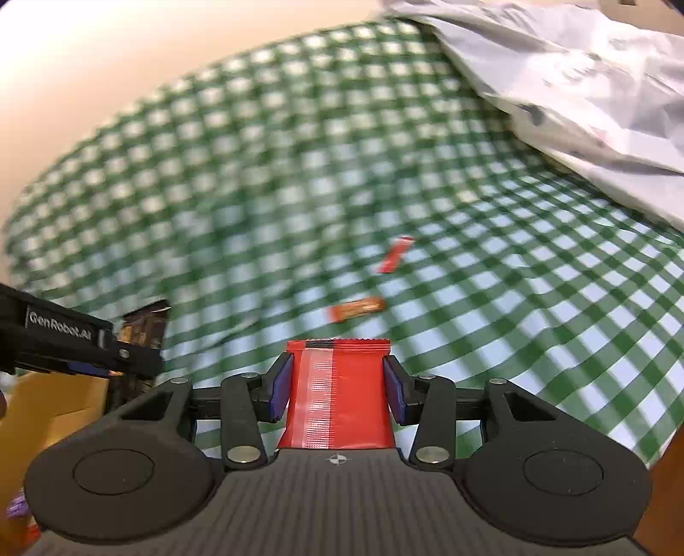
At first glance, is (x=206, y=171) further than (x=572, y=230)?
Yes

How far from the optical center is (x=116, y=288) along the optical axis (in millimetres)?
566

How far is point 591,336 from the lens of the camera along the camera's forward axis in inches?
10.93

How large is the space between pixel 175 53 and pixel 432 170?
26.32 inches

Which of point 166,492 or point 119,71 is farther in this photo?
point 119,71

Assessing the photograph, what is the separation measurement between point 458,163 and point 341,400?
642 millimetres

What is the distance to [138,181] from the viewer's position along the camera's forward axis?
530 millimetres

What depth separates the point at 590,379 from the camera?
0.240 m

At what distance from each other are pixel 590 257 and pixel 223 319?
594 millimetres

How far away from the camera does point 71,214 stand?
0.508 m

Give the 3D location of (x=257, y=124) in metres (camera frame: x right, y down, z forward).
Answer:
(-0.157, -0.311, 0.547)

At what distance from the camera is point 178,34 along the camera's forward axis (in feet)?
1.698

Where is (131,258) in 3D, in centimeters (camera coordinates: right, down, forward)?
(-42.8, -5.8, 56.2)

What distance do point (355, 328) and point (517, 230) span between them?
0.324 metres

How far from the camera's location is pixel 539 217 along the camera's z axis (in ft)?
1.591

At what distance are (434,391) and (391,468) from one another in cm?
3.7

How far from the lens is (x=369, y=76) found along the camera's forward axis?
56.1 centimetres

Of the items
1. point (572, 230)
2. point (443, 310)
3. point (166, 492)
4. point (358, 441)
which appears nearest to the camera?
point (166, 492)

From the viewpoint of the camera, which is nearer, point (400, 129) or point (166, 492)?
point (166, 492)

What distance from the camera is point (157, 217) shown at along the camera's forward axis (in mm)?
554

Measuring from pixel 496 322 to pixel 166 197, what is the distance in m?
0.604

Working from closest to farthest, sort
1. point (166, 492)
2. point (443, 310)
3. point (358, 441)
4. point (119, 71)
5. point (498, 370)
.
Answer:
point (166, 492) → point (358, 441) → point (498, 370) → point (443, 310) → point (119, 71)

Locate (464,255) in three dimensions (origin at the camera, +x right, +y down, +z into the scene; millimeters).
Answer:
(194, -48, 470)
